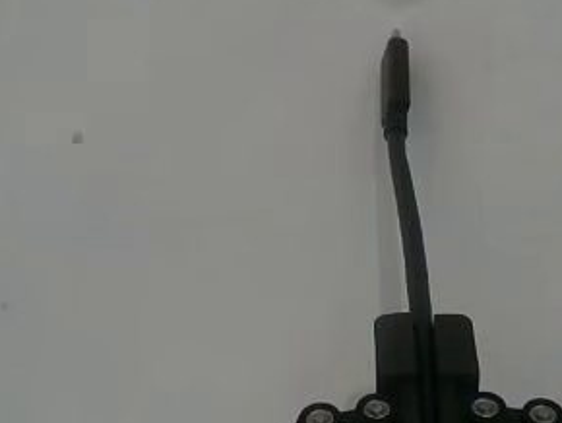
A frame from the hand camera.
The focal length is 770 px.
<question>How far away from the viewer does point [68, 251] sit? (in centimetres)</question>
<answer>23.2 centimetres</answer>
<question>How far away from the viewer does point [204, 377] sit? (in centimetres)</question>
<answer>19.3 centimetres</answer>
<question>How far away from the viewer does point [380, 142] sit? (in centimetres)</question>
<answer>21.3 centimetres</answer>
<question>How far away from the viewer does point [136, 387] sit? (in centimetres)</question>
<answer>19.9 centimetres</answer>
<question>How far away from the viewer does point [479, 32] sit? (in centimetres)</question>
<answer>22.2 centimetres</answer>
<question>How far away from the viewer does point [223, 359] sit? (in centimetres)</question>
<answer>19.3 centimetres</answer>
